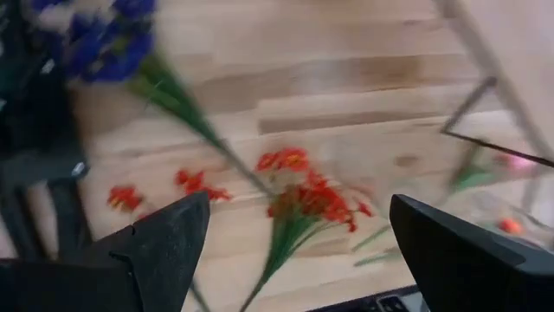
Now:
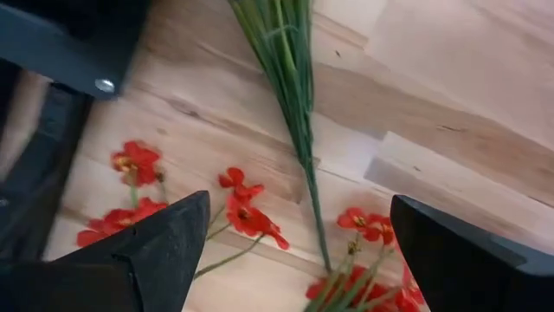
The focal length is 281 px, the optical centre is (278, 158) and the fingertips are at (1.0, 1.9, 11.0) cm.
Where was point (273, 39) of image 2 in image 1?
[157, 88]
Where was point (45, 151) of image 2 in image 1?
[69, 222]
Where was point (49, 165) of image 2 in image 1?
[75, 230]
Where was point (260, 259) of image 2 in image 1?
[229, 212]
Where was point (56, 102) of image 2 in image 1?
[57, 192]
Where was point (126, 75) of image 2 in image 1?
[85, 155]
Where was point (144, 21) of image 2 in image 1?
[73, 118]
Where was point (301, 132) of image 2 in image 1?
[207, 129]
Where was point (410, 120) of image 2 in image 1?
[268, 86]
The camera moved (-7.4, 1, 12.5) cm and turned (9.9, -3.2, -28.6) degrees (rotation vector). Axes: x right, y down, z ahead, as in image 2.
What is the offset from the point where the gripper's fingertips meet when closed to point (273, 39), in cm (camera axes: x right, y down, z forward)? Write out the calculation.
Same point in image 1: (157, 88)
Lens distortion: small
Without the rotation = (157, 88) rotated by (-9.9, 3.2, 28.6) degrees = (213, 95)
Parallax in x = 213 - 273 = -60 px
Pixels from centre = 213 - 278 = -65 px
Depth = (focal length · move right - pixels from centre · move ahead) / parallax = (281 · (-7.4) - (-65) · 12.5) / (-60) = (-2079.4 - (-812.5)) / (-60) = -1266.9 / (-60) = 21.1 cm
Right of the camera = (x - centre x) · depth / focal length = (273 - 278) · 21.1 / 281 = -0.4 cm
Down from the camera = (y - centre y) · depth / focal length = (39 - 158) · 21.1 / 281 = -8.9 cm
Offset = (right, down, depth) - fingertips = (-0.4, -8.9, 21.1) - (1.0, 1.9, 11.0) = (-1.4, -10.8, 10.1) cm
Would closing now pinch that exact spot? no
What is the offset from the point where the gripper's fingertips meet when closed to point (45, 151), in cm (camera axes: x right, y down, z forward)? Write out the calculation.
Same point in image 1: (69, 222)
Lens distortion: small
Without the rotation = (69, 222) rotated by (-9.9, 3.2, 28.6) degrees = (71, 165)
Parallax in x = 71 - 45 = 26 px
Pixels from centre = 71 - 278 = -207 px
Depth = (focal length · move right - pixels from centre · move ahead) / parallax = (281 · (-7.4) - (-207) · 12.5) / 26 = (-2079.4 - (-2587.5)) / 26 = 508.1 / 26 = 19.5 cm
Right of the camera ≈ -16.4 cm
Down from the camera ≈ -0.5 cm
Offset = (right, down, depth) - fingertips = (-16.4, -0.5, 19.5) - (1.0, 1.9, 11.0) = (-17.4, -2.4, 8.5) cm
Would closing now pinch that exact spot? no
